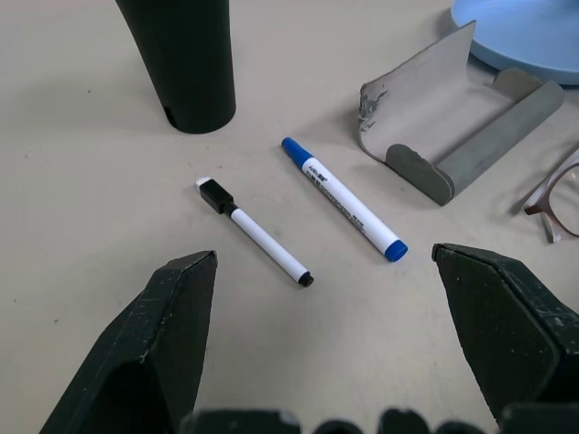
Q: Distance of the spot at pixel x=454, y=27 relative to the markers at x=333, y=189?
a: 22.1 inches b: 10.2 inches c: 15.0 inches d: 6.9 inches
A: b
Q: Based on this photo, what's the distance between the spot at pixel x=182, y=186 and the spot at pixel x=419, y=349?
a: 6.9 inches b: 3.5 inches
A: a
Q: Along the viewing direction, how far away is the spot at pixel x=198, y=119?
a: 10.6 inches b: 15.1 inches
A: a
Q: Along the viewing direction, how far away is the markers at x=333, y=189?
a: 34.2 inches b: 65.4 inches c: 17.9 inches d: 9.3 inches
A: d
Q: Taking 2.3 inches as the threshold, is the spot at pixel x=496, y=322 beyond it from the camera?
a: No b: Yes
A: b
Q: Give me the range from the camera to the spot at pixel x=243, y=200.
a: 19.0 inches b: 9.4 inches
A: b
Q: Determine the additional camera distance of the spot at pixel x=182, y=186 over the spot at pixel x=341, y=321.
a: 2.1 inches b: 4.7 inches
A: a
